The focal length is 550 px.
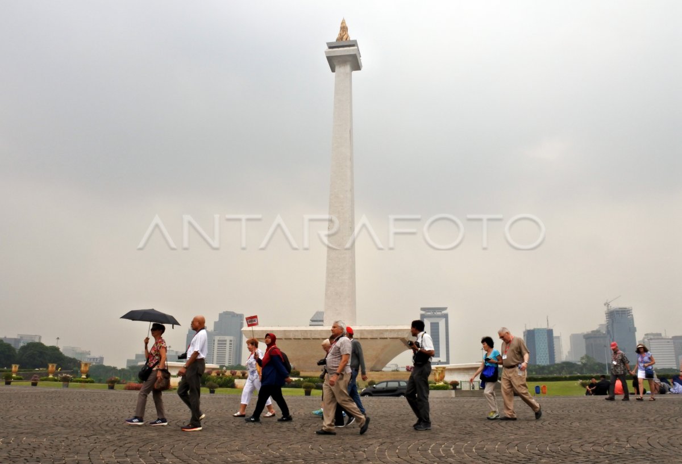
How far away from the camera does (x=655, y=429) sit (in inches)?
349

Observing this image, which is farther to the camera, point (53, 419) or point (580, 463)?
point (53, 419)

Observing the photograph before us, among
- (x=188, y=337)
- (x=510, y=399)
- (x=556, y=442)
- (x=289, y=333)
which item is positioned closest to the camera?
(x=556, y=442)

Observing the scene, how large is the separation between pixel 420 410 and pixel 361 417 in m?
1.22

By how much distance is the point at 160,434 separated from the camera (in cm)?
805

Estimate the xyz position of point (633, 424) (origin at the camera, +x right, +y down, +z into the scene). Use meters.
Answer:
(5.02, 3.31, 9.52)

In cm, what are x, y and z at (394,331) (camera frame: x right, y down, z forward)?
(306, 573, 3191)

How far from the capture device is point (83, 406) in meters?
12.9

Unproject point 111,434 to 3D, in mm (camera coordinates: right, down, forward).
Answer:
(-3272, 2895, 7902)

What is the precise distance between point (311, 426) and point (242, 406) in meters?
1.98

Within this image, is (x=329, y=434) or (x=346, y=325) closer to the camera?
(x=329, y=434)

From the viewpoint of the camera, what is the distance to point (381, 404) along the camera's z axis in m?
16.2

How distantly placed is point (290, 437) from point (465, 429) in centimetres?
306

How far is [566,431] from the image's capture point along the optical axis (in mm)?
8633

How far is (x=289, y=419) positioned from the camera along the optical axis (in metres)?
10.2

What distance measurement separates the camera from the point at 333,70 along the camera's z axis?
39.2m

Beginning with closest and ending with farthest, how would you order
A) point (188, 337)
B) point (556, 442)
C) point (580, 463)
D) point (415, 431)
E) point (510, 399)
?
point (580, 463), point (556, 442), point (415, 431), point (510, 399), point (188, 337)

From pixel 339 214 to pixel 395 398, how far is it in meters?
16.8

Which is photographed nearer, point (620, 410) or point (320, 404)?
point (620, 410)

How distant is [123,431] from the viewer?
826 cm

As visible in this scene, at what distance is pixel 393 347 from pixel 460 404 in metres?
17.1

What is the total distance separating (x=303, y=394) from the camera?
2192 cm

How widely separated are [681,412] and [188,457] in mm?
10344
